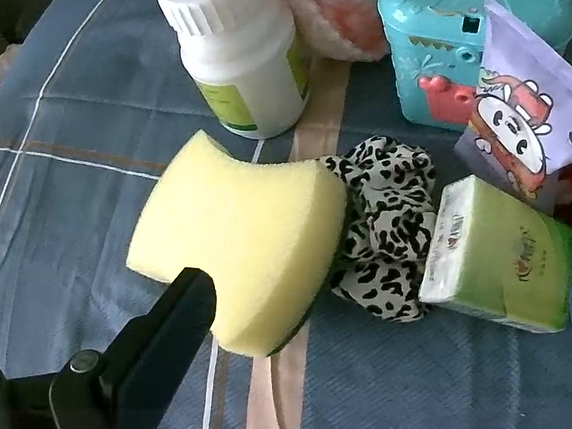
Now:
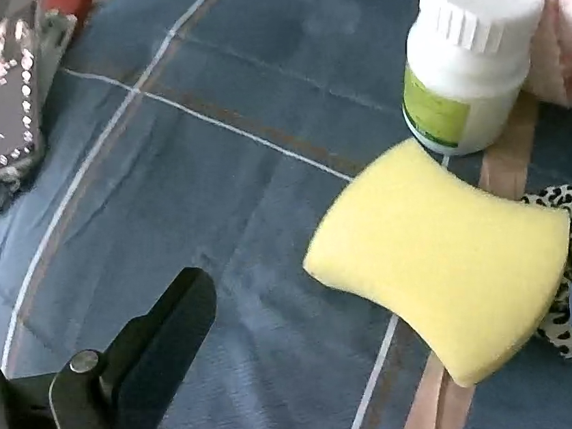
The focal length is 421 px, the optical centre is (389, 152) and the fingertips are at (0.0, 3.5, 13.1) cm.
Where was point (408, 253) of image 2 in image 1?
[188, 235]
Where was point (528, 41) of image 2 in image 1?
[270, 8]
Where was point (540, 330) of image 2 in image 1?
[341, 291]
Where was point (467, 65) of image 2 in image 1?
[213, 49]
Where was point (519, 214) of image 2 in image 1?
[271, 175]
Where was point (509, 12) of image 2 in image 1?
out of view
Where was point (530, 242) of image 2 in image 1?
[277, 200]
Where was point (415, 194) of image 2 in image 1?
[196, 180]
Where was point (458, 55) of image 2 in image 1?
[204, 44]
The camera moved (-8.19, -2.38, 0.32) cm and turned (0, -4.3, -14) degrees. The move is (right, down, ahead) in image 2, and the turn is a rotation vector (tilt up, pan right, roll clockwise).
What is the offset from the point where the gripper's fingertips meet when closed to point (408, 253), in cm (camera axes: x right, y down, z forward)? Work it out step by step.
In image 1: (188, 235)
Lens distortion: too large to triangulate
Depth ≈ 15.6 cm
Right of the camera = (x - centre x) · depth / focal length = (408 - 389) · 15.6 / 421 = 0.7 cm
Down from the camera = (y - centre y) · depth / focal length = (253 - 152) · 15.6 / 421 = 3.7 cm
Offset = (right, down, depth) - fingertips = (0.7, 3.7, 15.6) - (0.0, 3.5, 13.1) = (0.7, 0.2, 2.5) cm
Between the fingers? no
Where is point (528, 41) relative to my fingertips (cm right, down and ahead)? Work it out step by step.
In image 1: (270, 8)
Lens distortion: too large to triangulate
Depth ≈ 15.9 cm
Right of the camera ≈ 5.6 cm
Down from the camera ≈ -4.5 cm
Offset = (right, down, depth) - fingertips = (5.6, -4.5, 15.9) - (0.0, 3.5, 13.1) = (5.6, -8.0, 2.8) cm
Between the fingers? no
